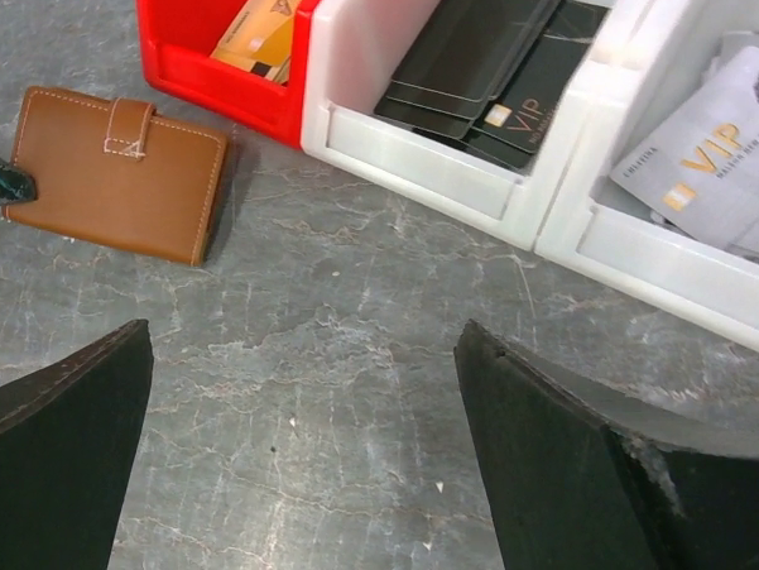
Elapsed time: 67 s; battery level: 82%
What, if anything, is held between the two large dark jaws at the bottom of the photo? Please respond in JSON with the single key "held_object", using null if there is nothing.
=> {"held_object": null}
In three-dimensional space, how far apart are the holder at x=118, y=172 and the red bin at x=195, y=39 in centimetres? No need to be exact. Leave out the unit.
=> 10
How wide is the holder at x=118, y=172 where the fingers would close on it in centimetres? No need to be exact. Leave out the unit.
=> 8
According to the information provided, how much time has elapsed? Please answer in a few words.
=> 67 seconds
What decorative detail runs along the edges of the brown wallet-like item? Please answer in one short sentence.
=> A line of light-coloured stitching runs along its edges.
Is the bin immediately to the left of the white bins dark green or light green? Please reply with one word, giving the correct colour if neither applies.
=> Red
